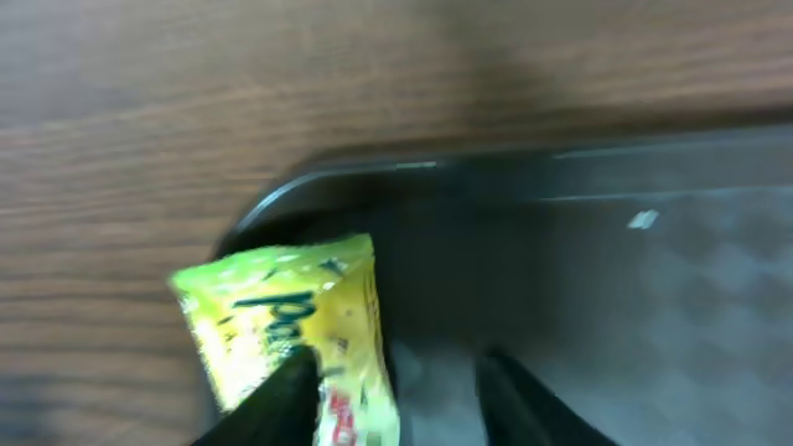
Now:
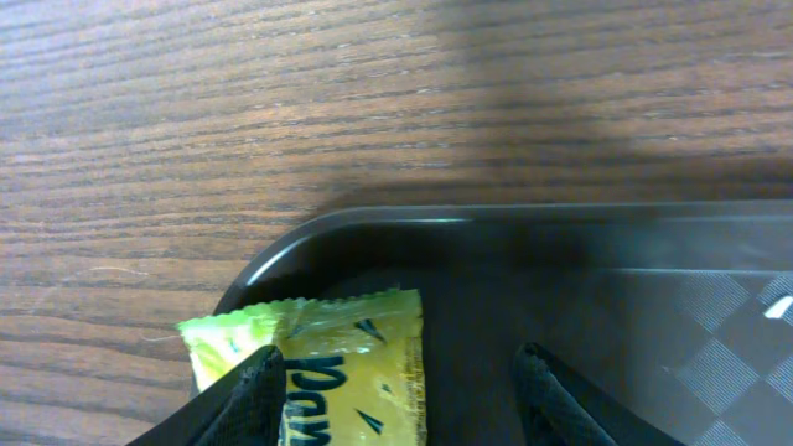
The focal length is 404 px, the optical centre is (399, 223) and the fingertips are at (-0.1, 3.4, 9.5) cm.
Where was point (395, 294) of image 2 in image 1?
[352, 237]
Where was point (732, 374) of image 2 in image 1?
[617, 273]
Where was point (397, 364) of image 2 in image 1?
[357, 294]
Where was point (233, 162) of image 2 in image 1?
[217, 135]
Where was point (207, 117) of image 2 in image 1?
[191, 97]
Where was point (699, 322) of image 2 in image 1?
[590, 235]
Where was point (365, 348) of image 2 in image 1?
[329, 283]
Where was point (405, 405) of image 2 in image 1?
[365, 325]
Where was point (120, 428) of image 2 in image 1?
[137, 363]
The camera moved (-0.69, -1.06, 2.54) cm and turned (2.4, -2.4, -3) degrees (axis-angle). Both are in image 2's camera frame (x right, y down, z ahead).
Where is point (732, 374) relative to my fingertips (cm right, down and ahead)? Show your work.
In image 1: (617, 273)
Lens distortion: small
Without the rotation = (617, 273) rotated by (-2.4, 2.4, 3) degrees = (637, 304)
Parallax in x = 637 - 732 = -95 px
Pixels from centre = 637 - 399 = 238 px
Depth = (focal length * move right - pixels from centre * move ahead) / parallax = (404 * (-0.69) - 238 * 2.54) / (-95) = (-278.76 - 604.52) / (-95) = -883.28 / (-95) = 9.3 cm
Right of the camera = (x - centre x) * depth / focal length = (732 - 399) * 9.3 / 404 = 7.7 cm
Down from the camera = (y - centre y) * depth / focal length = (374 - 223) * 9.3 / 404 = 3.5 cm
From the fingertips = (right, down, depth) - fingertips = (7.7, 3.5, 9.3) - (-0.1, 3.4, 9.5) = (7.8, 0.1, -0.2) cm
If I closed now, would that point be between the fingertips? no
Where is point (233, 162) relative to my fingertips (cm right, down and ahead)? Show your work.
In image 1: (217, 135)
Lens distortion: small
Without the rotation = (217, 135) rotated by (-2.4, 2.4, 3) degrees = (243, 145)
Parallax in y = 145 - 162 = -17 px
Pixels from centre = 145 - 223 = -78 px
Depth = (focal length * move down - pixels from centre * move ahead) / parallax = (404 * (-1.06) - (-78) * 2.54) / (-17) = (-428.24 - (-198.12)) / (-17) = -230.12 / (-17) = 13.5 cm
Right of the camera = (x - centre x) * depth / focal length = (233 - 399) * 13.5 / 404 = -5.5 cm
Down from the camera = (y - centre y) * depth / focal length = (162 - 223) * 13.5 / 404 = -2.0 cm
From the fingertips = (right, down, depth) - fingertips = (-5.5, -2.0, 13.5) - (-0.1, 3.4, 9.5) = (-5.4, -5.4, 4.0) cm
If I closed now, would that point be between the fingertips? no
